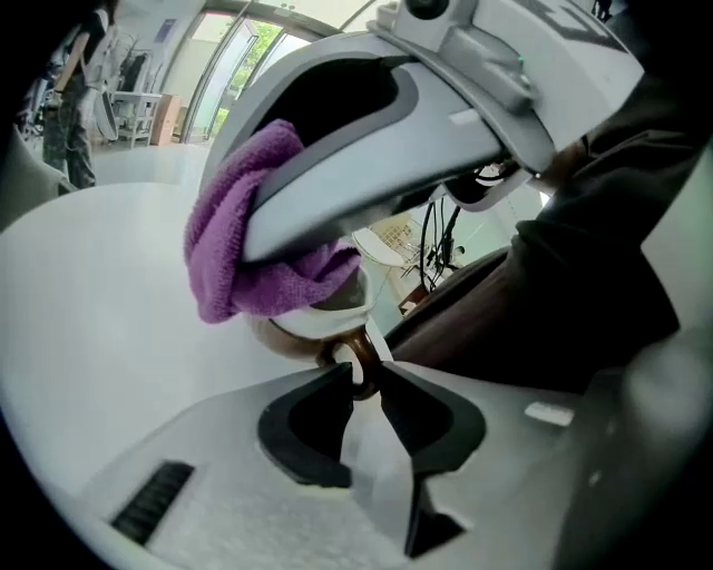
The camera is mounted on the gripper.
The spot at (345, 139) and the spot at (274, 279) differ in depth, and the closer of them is the spot at (345, 139).
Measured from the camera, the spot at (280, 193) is 4.8 cm away.
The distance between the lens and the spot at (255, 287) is 6.6 cm.
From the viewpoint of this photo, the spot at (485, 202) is 8.6 cm away.
